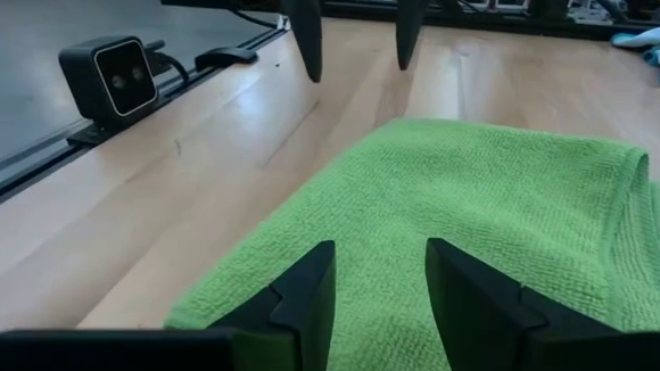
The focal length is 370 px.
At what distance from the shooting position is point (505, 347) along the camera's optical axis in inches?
2.43

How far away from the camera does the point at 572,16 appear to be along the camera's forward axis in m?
0.523

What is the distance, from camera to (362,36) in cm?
49.5

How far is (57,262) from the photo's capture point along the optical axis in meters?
0.157

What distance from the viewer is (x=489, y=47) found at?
0.465 meters

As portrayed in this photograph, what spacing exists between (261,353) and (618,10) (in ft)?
2.258

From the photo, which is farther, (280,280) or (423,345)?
(423,345)

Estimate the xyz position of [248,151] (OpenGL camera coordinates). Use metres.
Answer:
(-0.051, 0.021, -0.236)

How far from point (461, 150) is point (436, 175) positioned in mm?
26

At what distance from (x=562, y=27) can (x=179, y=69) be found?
522 millimetres

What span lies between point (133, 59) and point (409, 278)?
0.233m

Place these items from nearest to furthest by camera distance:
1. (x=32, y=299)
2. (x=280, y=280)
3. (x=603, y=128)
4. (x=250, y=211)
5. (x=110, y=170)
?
(x=280, y=280)
(x=32, y=299)
(x=250, y=211)
(x=110, y=170)
(x=603, y=128)

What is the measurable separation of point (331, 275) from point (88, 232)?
0.140 metres

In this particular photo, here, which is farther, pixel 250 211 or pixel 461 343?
pixel 250 211

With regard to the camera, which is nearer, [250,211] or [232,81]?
[250,211]

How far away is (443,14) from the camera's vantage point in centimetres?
55.2

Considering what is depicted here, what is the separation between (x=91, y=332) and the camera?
0.118 ft

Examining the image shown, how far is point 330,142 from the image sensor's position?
0.806ft

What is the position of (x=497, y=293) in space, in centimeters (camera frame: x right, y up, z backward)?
(3.3, -2.1, -7.0)

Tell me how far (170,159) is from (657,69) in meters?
0.509

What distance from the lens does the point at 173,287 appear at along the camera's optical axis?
0.481ft

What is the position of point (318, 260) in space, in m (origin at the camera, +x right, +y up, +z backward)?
(-0.003, -0.018, -0.089)

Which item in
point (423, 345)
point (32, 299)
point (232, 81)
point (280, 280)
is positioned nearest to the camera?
point (280, 280)
